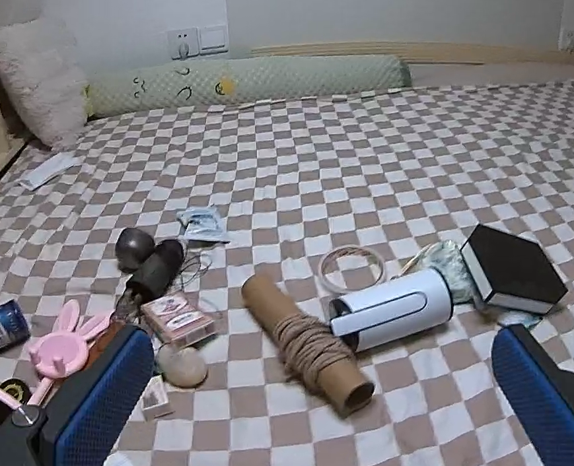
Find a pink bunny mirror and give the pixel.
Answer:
(63, 341)

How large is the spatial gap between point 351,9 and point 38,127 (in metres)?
0.898

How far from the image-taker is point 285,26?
1.046 metres

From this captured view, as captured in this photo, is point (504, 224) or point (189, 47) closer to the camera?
point (504, 224)

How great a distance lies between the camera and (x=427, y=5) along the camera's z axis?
1.034m

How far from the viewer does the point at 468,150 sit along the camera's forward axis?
759 mm

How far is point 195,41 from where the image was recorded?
1047 millimetres

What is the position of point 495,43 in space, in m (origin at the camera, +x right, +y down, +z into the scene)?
(0.691, -0.633, 1.126)

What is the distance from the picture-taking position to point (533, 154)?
72.8cm

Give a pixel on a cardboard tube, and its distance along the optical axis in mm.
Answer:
(307, 344), 387 mm

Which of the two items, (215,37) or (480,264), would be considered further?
(215,37)

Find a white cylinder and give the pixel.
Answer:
[393,311]

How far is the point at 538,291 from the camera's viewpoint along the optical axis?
41.0cm

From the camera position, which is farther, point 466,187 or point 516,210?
point 466,187

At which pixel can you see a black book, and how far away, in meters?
(515, 268), 0.423 meters

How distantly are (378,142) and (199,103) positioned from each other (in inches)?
19.07

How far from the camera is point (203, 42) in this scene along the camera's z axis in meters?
1.051

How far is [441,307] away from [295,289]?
0.604 ft

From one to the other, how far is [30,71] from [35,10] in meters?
0.375

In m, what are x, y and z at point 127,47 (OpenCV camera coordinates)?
(-0.472, -0.530, 1.028)

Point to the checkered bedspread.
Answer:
(390, 169)

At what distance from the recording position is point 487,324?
431mm

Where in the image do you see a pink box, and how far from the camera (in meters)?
(178,318), 0.458 meters
